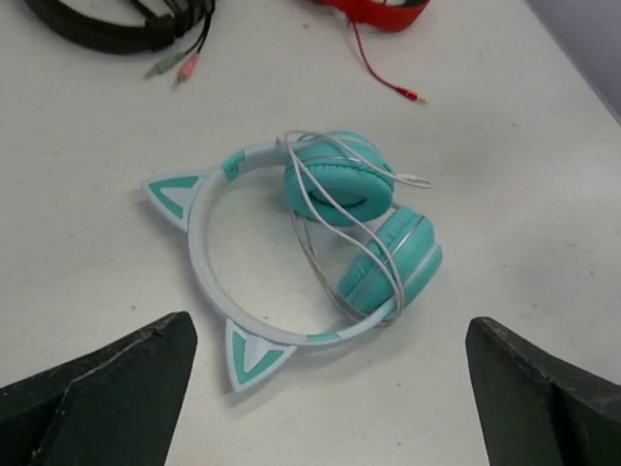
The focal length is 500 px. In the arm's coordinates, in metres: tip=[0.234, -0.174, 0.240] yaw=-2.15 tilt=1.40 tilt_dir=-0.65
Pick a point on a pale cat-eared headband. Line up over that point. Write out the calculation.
Pale cat-eared headband: pixel (344, 183)
Where the gripper would land: (214, 444)
Offset right in the picture ≈ 0.066 m
Offset up in the picture ≈ 0.186 m
Picture right, in the arm's axes = (cos(yaw), sin(yaw)) = (cos(-2.15), sin(-2.15)) = (-0.547, -0.837)
Picture up, in the arm's axes = (-sin(yaw), cos(yaw)) = (0.837, -0.547)
Move = offset right * picture right + offset up * picture up = 0.066 * (-0.547, -0.837) + 0.186 * (0.837, -0.547) = (0.120, -0.157) m
Target = tip + move = (0.234, -0.174) + (0.120, -0.157) = (0.354, -0.331) m
Length of the move = sqrt(0.120^2 + (-0.157)^2) = 0.198 m
Lined up to begin with (within 0.02 m)? 0.198 >= 0.02, so no
